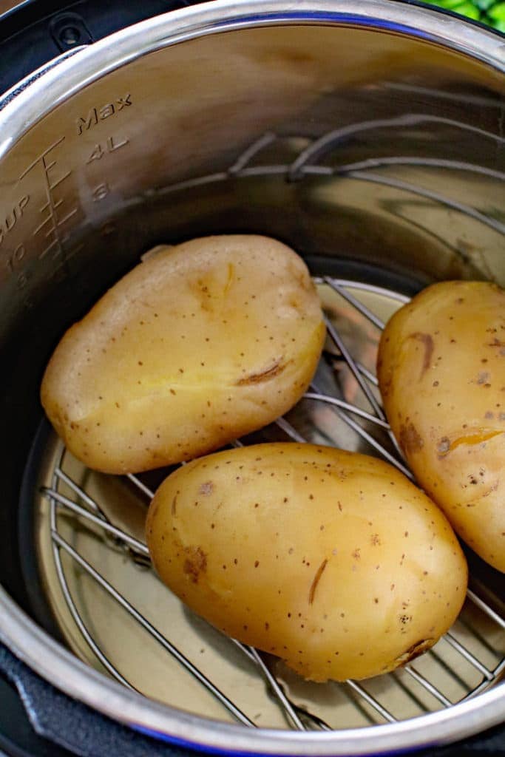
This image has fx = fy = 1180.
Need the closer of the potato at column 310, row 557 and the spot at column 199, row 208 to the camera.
The closer one is the potato at column 310, row 557.
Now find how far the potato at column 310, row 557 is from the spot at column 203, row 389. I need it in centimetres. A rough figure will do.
Just about 7 centimetres.
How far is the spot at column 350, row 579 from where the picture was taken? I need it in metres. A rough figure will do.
Depth: 0.36 metres.
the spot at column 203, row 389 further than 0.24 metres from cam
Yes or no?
Yes.
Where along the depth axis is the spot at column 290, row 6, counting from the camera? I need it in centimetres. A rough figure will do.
That's 38 centimetres.
